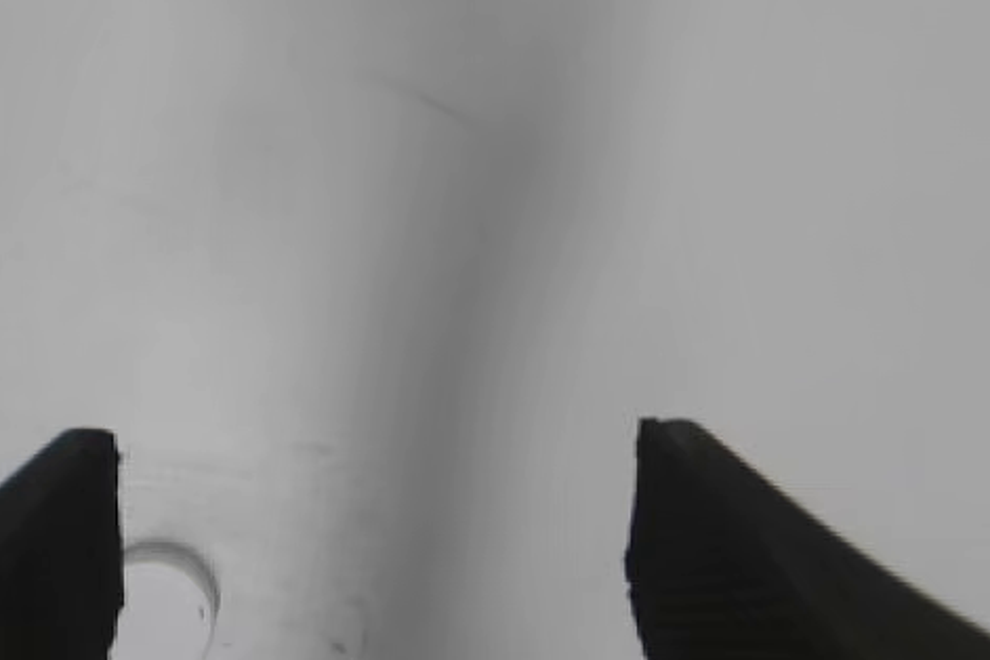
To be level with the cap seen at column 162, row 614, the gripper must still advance 0.15 metres.
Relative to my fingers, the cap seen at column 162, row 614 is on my left.
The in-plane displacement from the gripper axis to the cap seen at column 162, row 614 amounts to 0.06 metres to the left and 0.15 metres down.
